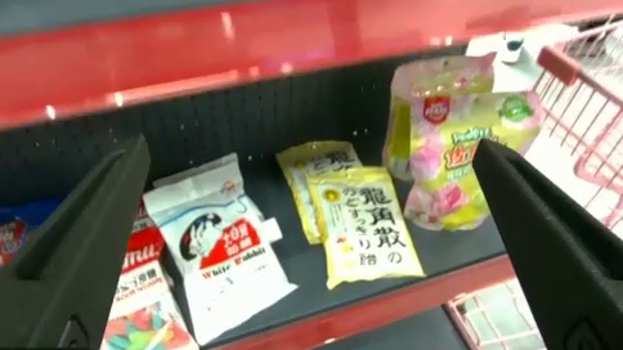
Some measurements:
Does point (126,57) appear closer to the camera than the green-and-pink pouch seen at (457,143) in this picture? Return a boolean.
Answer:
True
